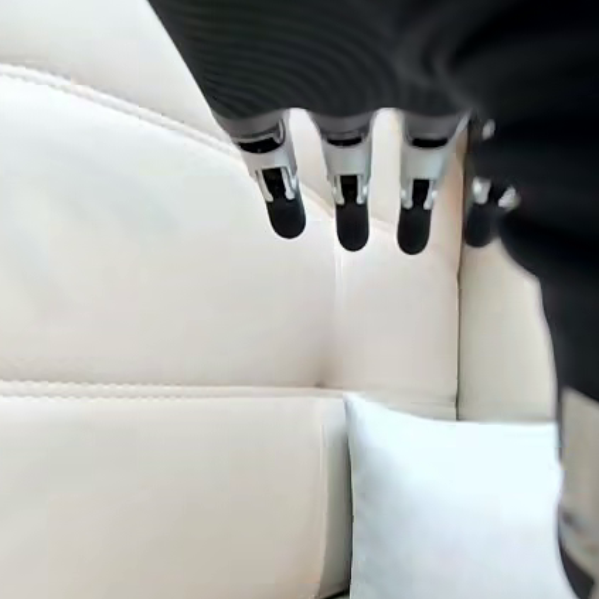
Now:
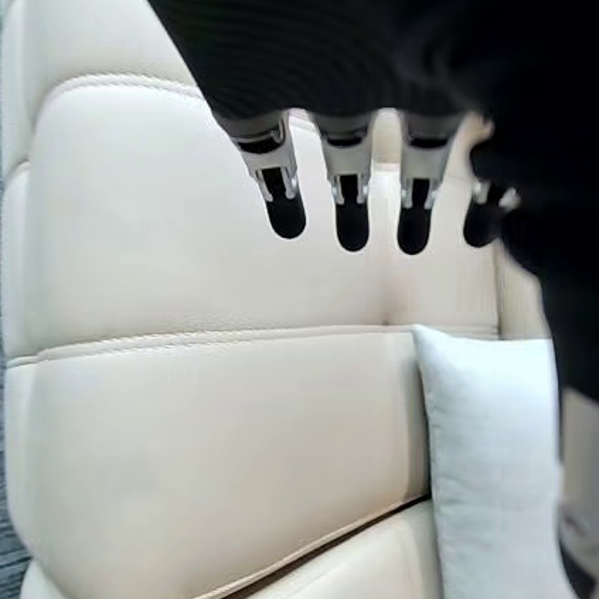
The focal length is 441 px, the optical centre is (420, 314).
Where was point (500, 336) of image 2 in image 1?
[456, 409]
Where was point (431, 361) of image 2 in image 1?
[361, 440]
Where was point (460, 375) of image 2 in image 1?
[396, 456]
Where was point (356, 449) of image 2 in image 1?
[246, 540]
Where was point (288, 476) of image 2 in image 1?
[140, 575]
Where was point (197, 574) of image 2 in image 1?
out of view
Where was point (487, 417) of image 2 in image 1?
[419, 510]
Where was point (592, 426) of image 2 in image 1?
on the gripper
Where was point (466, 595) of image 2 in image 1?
out of view
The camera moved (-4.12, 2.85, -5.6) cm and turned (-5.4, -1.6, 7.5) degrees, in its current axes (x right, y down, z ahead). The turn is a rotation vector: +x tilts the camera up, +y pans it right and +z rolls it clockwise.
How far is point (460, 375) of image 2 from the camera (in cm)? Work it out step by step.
Same point in image 1: (396, 456)
Lens distortion: small
Without the rotation = (396, 456) rotated by (5.4, 1.6, -7.5) degrees = (424, 412)
Shift in y = 412 - 375 = 37 px
Pixels from centre = 412 - 314 = 98 px
Depth = (focal length * move down - pixels from centre * move ahead) / shift = (441 * 2.85 - 98 * (-5.6)) / 37 = (1256.85 - (-548.8)) / 37 = 1805.65 / 37 = 48.8 cm
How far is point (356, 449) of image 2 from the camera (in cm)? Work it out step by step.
Same point in image 1: (246, 540)
Lens distortion: small
Without the rotation = (246, 540) rotated by (5.4, 1.6, -7.5) degrees = (294, 507)
Shift in x = 294 - 356 = -62 px
Pixels from centre = 294 - 420 = -126 px
Depth = (focal length * move right - pixels from centre * move ahead) / shift = (441 * (-4.12) - (-126) * (-5.6)) / (-62) = (-1816.92 - 705.6) / (-62) = -2522.52 / (-62) = 40.7 cm
